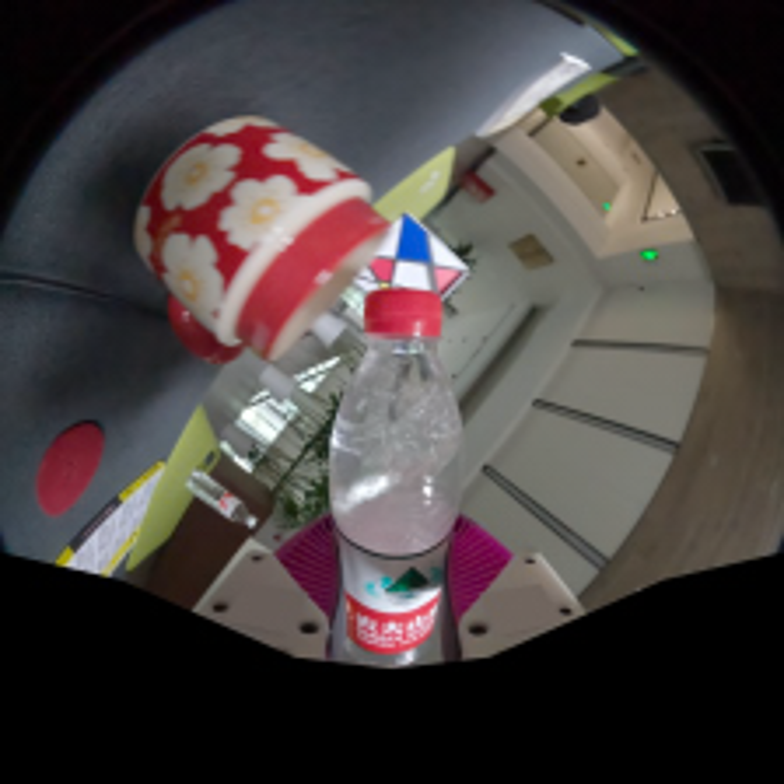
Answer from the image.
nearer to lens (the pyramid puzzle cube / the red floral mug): The red floral mug
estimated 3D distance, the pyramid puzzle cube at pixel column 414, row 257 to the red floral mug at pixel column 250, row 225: 25.9 inches
